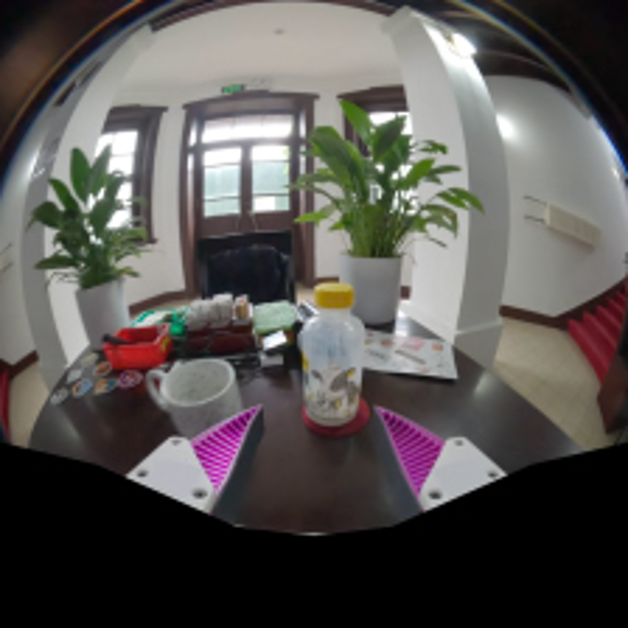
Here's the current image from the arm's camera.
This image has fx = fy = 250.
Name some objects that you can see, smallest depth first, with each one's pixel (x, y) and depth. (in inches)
- clear bottle with yellow cap: [332, 343], 9.5 in
- white mug: [203, 393], 11.3 in
- red coaster: [363, 413], 11.6 in
- round sticker: [130, 379], 13.4 in
- red plastic basket: [149, 346], 14.3 in
- white paper sheet: [382, 351], 17.5 in
- green packet: [267, 318], 19.9 in
- green packet: [175, 318], 20.0 in
- potted green plant: [349, 208], 20.3 in
- black chair: [259, 267], 35.9 in

